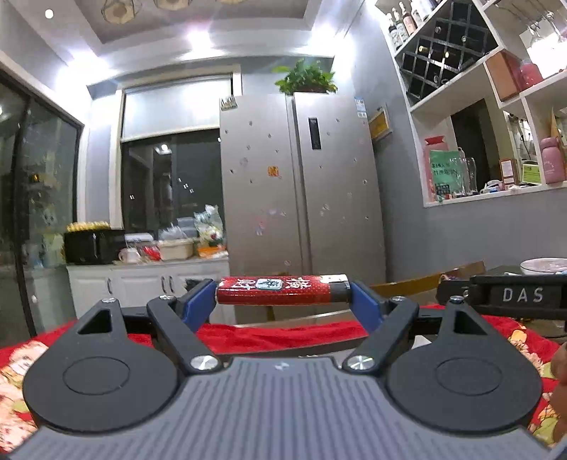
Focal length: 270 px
Estimate the true distance between the silver fridge @ (301, 184) and pixel (230, 97). In metres, please. Roughly is fine.
Around 0.7 m.

Locate a red cloth with one point.
(283, 334)

What depth does the camera see pixel (368, 208) at, in metres? Roughly is fine.
Around 1.5 m.

camera to pixel (393, 204) distance pls
In metres, please. Roughly is fine.
Around 1.5 m.

Between the red lighter @ (279, 290) and pixel (320, 137), how much farther out is the latter, in metres? Roughly is fine.
Around 1.3 m.

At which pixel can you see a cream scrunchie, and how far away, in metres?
Cream scrunchie not visible.

